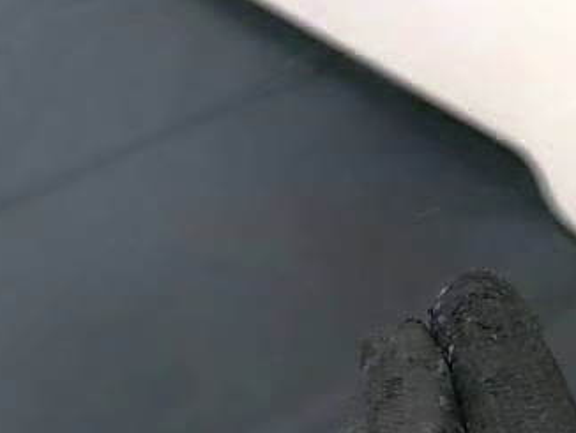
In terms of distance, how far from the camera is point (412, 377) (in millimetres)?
74

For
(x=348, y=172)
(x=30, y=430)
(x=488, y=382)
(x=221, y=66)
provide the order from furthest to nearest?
1. (x=221, y=66)
2. (x=348, y=172)
3. (x=30, y=430)
4. (x=488, y=382)

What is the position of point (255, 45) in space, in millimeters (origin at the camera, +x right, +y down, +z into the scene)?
(-18, -99, 431)

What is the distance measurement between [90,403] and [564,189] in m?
0.175

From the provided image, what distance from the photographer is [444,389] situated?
0.235 feet

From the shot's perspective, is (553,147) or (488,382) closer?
(488,382)

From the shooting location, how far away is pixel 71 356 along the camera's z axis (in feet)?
0.834

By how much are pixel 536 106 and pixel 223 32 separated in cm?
25.3

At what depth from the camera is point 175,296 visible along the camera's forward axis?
0.268 m

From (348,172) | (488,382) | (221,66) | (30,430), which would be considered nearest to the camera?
(488,382)

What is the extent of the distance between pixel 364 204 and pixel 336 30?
97mm

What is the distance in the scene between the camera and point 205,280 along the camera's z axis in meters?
0.272

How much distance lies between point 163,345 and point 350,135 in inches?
5.44

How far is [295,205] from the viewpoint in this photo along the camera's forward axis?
11.78 inches

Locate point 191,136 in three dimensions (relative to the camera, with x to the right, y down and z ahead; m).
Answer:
(-0.045, -0.038, 0.359)

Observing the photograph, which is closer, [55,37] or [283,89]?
[283,89]

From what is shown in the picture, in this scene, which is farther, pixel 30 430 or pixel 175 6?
pixel 175 6

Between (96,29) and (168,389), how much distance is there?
0.317m

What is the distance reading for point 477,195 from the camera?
0.281 meters

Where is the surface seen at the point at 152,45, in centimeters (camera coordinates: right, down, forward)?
(-7.9, -10.1, 45.3)

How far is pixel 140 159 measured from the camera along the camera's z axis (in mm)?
350

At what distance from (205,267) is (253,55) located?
179 mm

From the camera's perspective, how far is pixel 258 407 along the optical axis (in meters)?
0.220
